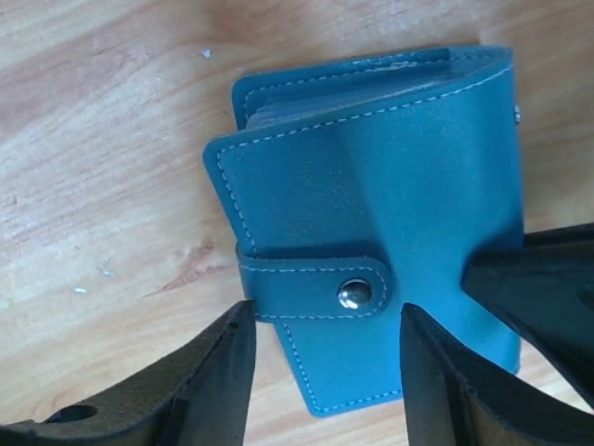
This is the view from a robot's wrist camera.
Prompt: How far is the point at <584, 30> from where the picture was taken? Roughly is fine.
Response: The depth is 0.14 m.

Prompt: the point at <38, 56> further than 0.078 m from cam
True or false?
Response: True

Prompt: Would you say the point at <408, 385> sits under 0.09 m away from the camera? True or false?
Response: False

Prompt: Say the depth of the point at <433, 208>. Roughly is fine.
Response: I'd estimate 0.14 m.

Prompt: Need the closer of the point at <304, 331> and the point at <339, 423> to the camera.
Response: Looks like the point at <304, 331>.

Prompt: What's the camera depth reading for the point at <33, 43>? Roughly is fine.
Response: That's 0.13 m.

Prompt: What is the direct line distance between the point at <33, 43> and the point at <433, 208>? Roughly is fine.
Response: Roughly 0.11 m.

